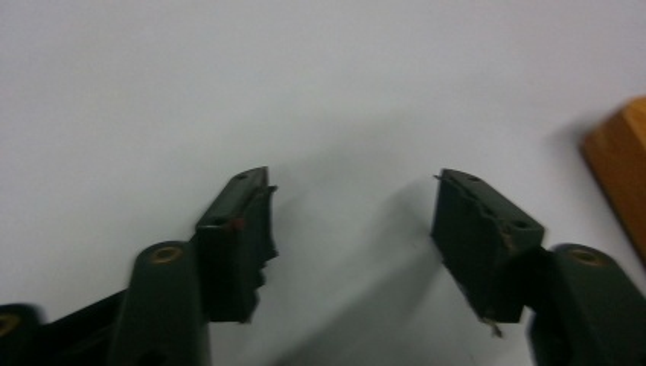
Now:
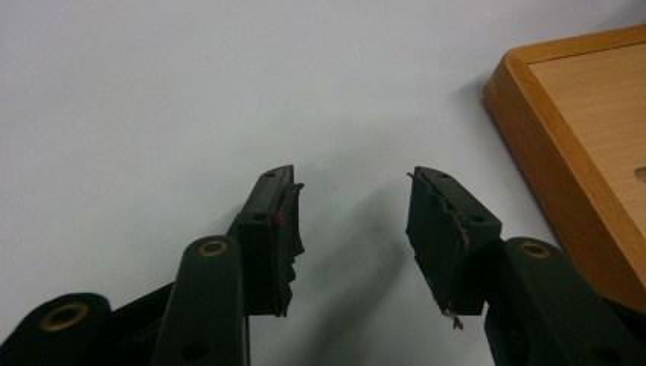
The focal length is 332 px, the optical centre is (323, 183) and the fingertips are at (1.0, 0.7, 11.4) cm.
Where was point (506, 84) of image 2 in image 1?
[623, 138]
